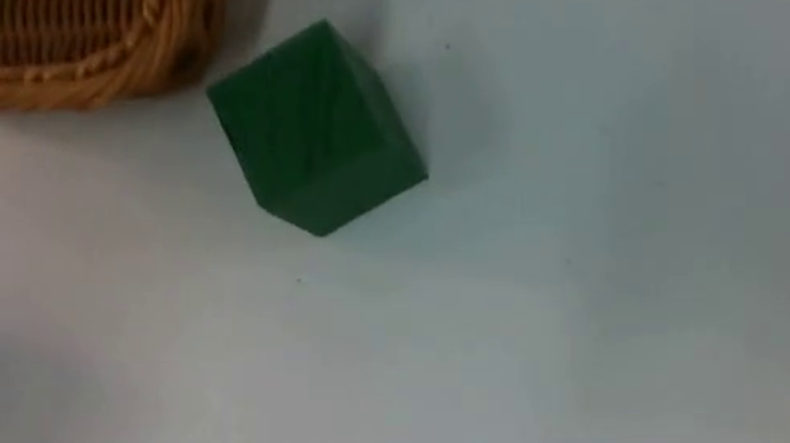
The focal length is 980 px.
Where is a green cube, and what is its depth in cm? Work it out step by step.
Pixel: (315, 132)
Edges: (268, 51), (360, 214)
Apparent span = √((360 − 268)² + (214 − 51)²) = 187 px
True span ≈ 6.6 cm
Distance = focal length × true span ÷ apparent span = 980 × 6.6 ÷ 187 = 34.6 cm
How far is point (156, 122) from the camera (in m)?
0.40
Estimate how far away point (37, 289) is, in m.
0.40
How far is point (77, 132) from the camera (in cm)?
40.6
